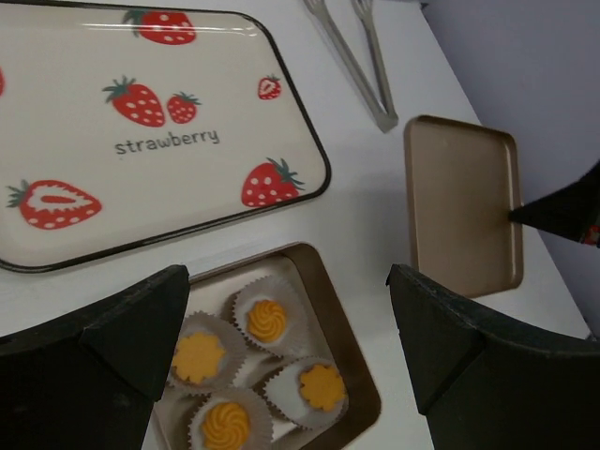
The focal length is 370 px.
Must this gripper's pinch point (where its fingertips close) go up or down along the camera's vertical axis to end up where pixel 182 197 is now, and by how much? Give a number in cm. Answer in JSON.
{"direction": "up", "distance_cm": 4.9}

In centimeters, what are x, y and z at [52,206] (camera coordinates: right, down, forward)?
(-21.4, -2.0, 31.1)

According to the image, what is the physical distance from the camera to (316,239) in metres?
0.43

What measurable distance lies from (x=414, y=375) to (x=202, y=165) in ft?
1.08

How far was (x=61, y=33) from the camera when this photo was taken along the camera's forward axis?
1.186ft

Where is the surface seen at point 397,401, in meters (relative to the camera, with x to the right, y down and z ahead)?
(0.106, 0.193, 0.411)

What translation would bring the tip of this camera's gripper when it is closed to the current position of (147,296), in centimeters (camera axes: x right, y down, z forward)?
(-4.1, 0.4, -4.0)

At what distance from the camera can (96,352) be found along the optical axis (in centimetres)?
8.2

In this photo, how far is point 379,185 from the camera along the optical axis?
19.98 inches

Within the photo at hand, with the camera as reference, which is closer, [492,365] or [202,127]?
[492,365]

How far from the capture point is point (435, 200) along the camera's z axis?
14.22 inches

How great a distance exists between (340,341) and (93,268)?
0.24 m

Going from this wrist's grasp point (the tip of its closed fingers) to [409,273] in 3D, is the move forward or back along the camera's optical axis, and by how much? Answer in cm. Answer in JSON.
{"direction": "back", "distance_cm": 2.2}

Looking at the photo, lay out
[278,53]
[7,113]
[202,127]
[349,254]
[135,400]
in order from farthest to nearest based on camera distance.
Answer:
[278,53], [349,254], [202,127], [7,113], [135,400]

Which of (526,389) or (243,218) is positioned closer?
(526,389)

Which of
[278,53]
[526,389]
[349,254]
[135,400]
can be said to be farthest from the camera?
[278,53]

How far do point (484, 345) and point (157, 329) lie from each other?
9.3 cm

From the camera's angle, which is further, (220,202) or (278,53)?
(278,53)

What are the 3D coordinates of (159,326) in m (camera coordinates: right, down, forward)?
(-0.046, 0.031, 0.118)

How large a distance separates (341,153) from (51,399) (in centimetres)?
45.8

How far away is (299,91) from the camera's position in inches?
19.41

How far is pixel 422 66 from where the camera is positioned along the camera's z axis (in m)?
0.66

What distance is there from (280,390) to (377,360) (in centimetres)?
13.2

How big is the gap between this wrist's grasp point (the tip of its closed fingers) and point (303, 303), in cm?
25.4

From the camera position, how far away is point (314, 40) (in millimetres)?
542

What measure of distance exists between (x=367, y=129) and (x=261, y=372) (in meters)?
0.36

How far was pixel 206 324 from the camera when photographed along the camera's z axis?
0.32m
